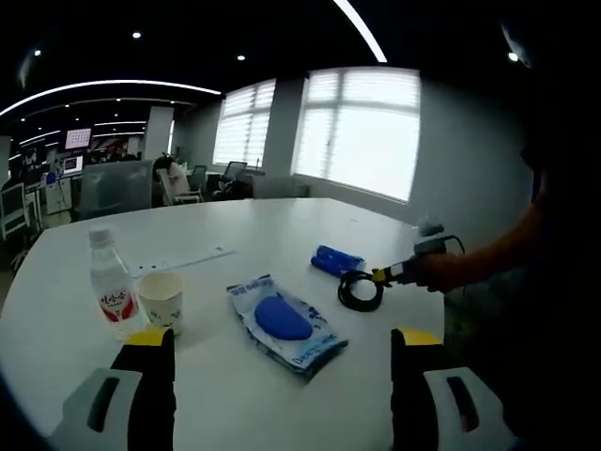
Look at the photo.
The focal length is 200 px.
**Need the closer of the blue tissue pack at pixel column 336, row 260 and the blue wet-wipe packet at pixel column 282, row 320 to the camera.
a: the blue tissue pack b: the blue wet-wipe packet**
b

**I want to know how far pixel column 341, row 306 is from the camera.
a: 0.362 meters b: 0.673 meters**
a

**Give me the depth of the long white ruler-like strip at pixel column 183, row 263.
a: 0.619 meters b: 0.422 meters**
b

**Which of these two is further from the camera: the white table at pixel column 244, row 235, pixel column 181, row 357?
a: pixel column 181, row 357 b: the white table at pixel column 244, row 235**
b

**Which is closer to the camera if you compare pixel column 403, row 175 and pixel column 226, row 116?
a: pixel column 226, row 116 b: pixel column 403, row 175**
b

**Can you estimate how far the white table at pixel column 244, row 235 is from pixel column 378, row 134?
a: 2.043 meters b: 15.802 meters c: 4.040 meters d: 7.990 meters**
a

